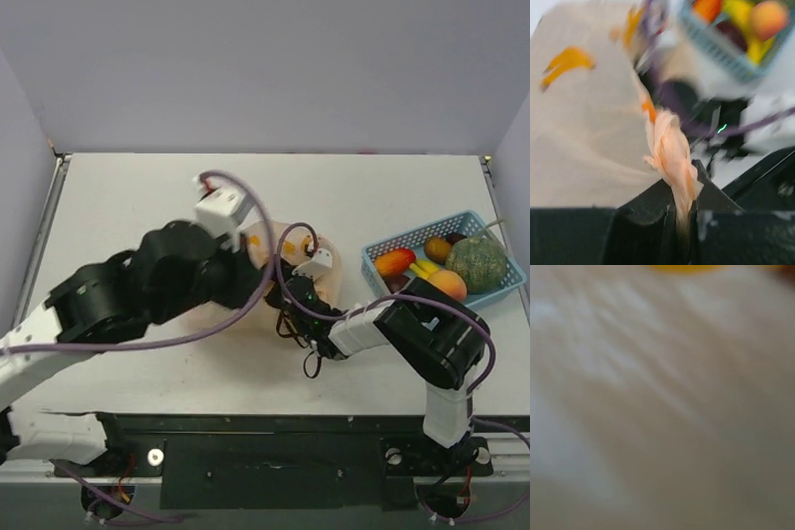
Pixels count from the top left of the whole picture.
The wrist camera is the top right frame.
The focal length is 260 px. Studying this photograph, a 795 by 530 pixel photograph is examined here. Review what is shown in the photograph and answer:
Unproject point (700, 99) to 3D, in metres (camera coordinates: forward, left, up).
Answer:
(0.283, -0.043, 0.037)

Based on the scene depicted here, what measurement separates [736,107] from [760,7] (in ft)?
0.95

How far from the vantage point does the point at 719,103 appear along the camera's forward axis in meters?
0.35

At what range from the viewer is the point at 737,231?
30 millimetres

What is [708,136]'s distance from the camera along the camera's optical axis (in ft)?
1.10

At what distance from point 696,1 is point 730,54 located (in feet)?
0.46

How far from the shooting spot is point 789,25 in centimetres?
54.4

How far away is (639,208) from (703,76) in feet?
1.62

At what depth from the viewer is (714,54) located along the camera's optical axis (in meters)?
0.51

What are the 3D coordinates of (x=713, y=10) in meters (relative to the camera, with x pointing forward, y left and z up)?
(0.515, -0.104, 0.246)

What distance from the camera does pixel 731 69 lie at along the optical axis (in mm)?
518

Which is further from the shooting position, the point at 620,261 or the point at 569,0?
the point at 569,0

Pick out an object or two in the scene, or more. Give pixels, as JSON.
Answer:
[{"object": "plastic bag", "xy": [566, 125]}]

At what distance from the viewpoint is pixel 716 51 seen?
496 mm

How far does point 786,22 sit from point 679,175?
1.717 feet

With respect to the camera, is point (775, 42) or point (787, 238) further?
point (775, 42)

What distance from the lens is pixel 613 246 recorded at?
38 millimetres
